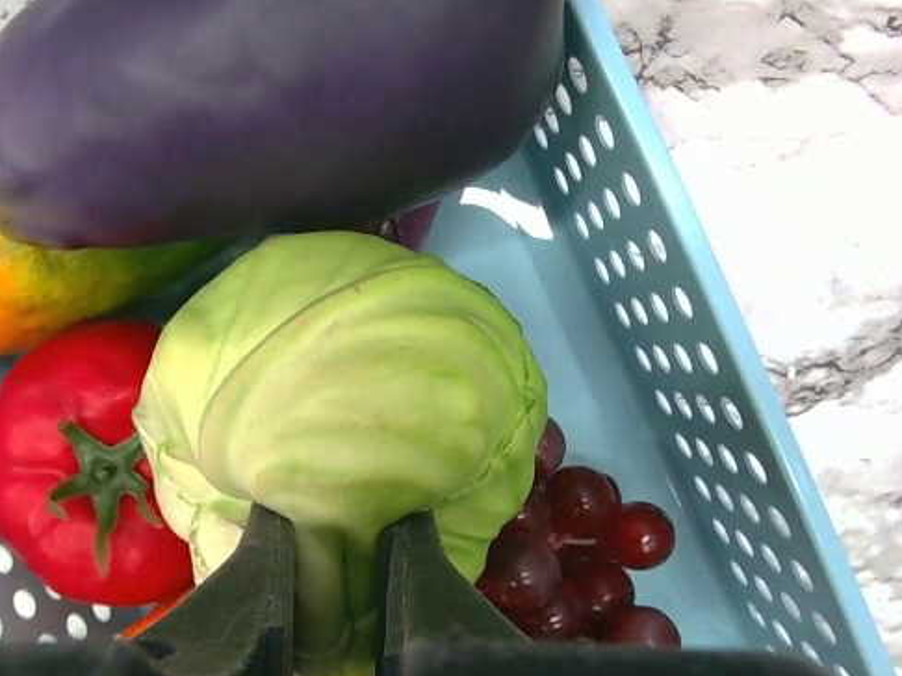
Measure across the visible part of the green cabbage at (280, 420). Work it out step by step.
Physical span: about 7.6 cm
Opposite edges: (160, 335), (484, 565)
Span in the image = sqrt((484 - 160)^2 + (565 - 335)^2) = 397 px
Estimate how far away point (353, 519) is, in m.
0.120
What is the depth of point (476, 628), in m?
0.081
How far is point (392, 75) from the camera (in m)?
0.130
